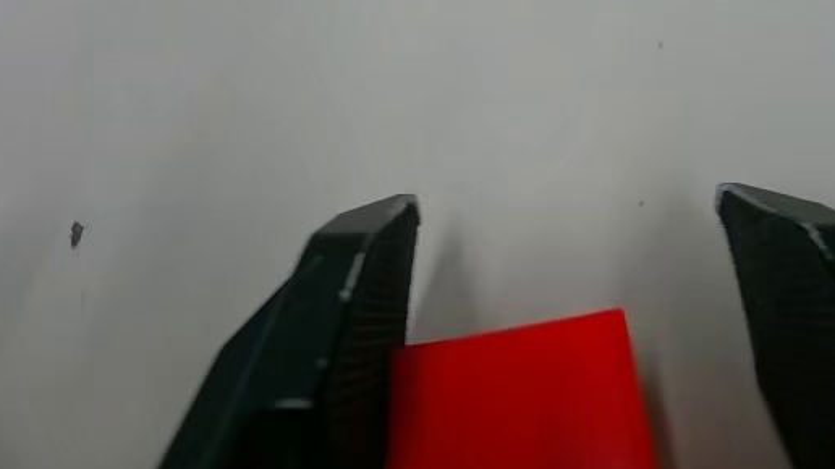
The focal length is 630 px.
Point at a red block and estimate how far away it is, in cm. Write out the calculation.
Pixel: (525, 435)
Opposite edges: (390, 432), (649, 432)
Apparent span = 649 - 390 = 259 px
Physical span ≈ 3.0 cm
Depth = focal length · physical span / apparent span = 630 · 3.0 / 259 = 7.3 cm
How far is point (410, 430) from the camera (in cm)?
7.4
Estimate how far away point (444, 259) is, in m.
0.11
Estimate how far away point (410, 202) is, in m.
0.11
